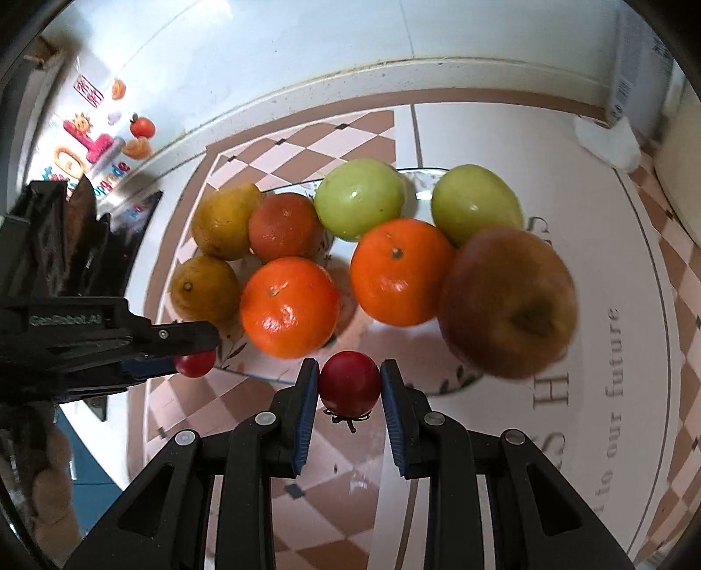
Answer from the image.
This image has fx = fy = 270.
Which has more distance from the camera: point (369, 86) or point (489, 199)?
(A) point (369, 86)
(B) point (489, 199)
A
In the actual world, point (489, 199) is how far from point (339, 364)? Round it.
4 in.
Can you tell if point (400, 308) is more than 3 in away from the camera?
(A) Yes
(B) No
A
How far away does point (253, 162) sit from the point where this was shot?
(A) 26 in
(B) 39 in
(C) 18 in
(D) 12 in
D
